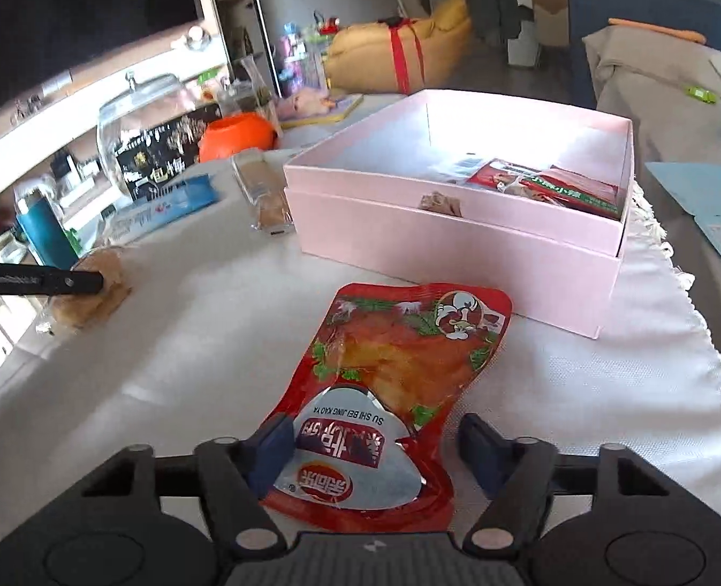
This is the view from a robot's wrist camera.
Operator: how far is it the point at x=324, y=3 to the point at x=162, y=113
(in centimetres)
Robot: 329.3 cm
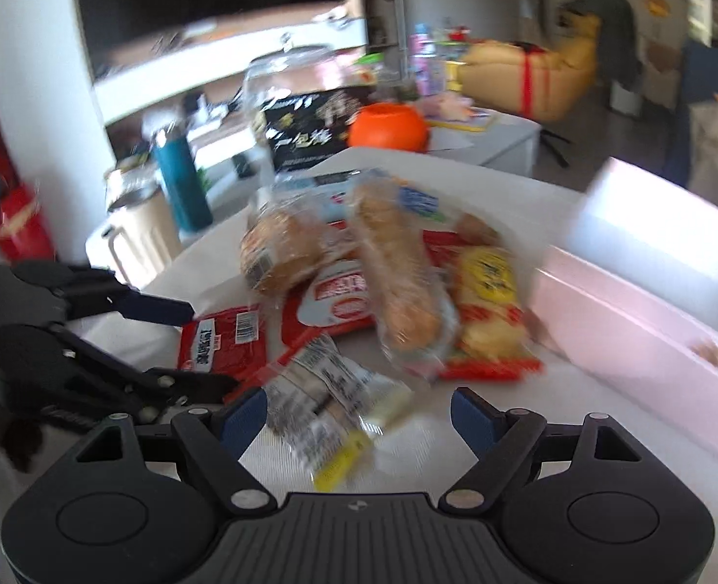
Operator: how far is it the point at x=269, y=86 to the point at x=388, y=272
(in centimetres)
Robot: 73.9 cm
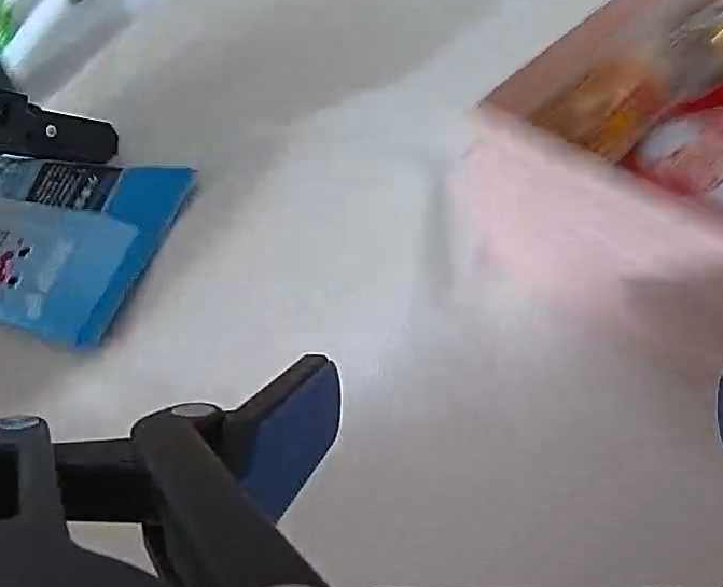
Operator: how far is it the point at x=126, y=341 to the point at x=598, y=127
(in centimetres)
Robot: 18.7 cm
